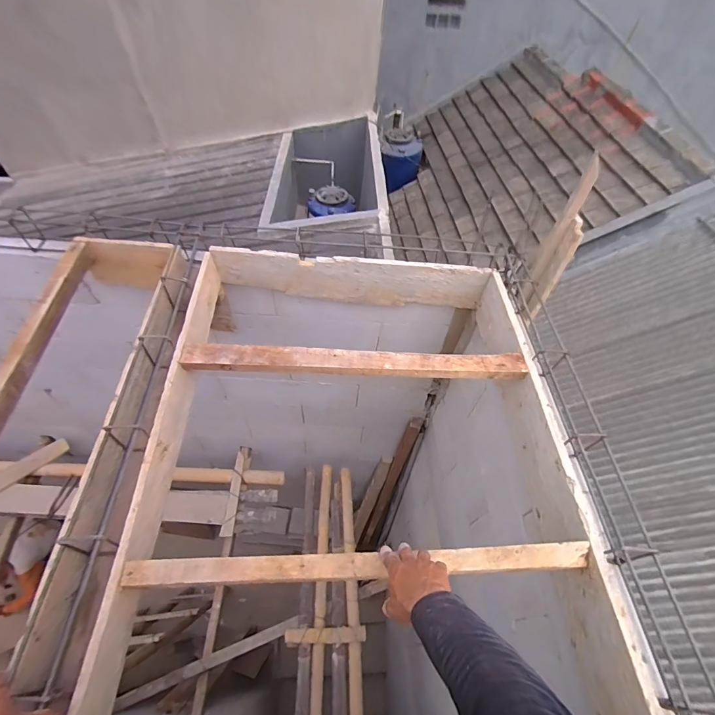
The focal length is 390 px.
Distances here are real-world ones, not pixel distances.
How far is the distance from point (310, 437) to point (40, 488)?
1.602 metres

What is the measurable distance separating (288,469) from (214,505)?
533mm

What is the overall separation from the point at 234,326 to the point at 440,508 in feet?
3.926

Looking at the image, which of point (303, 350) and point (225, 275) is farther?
point (225, 275)

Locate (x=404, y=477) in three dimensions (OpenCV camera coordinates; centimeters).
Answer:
(28.4, 72.6, 232.1)

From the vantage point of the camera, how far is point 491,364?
0.929m

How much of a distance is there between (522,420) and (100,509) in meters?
0.954

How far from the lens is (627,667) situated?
60.4 centimetres

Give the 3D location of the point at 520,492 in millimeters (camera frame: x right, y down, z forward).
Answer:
(419, 348, 991)

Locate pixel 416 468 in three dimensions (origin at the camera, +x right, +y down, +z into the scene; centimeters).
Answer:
(33.6, 63.4, 219.6)

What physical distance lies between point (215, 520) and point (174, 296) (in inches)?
57.21

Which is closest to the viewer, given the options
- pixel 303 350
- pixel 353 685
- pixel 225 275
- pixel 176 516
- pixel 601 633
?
pixel 601 633

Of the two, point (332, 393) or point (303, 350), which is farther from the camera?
point (332, 393)

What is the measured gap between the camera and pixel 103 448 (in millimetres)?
756

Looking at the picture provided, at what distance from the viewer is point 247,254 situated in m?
1.097

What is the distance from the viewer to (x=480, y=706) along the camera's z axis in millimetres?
309

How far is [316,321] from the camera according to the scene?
1.387 meters

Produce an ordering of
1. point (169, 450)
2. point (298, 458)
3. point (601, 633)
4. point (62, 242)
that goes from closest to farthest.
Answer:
1. point (601, 633)
2. point (169, 450)
3. point (62, 242)
4. point (298, 458)

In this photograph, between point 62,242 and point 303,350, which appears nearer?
point 303,350

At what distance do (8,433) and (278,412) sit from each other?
4.902ft

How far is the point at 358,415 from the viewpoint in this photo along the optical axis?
76.90 inches

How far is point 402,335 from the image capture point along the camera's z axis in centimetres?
141.4

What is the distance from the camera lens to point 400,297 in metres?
1.206
